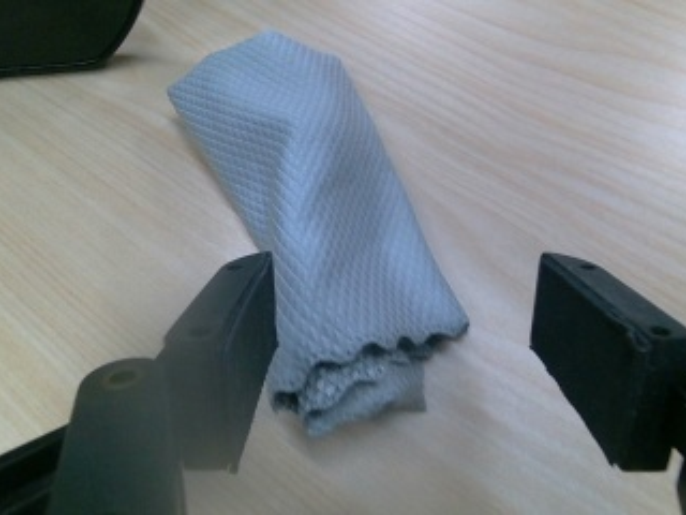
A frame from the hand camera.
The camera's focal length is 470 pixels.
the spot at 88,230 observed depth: 17.2 cm
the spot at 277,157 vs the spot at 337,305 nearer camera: The spot at 337,305
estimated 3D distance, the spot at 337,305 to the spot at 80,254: 9.9 cm
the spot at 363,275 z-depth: 14.0 cm
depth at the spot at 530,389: 13.9 cm
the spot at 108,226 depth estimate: 17.2 cm
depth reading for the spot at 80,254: 16.8 cm
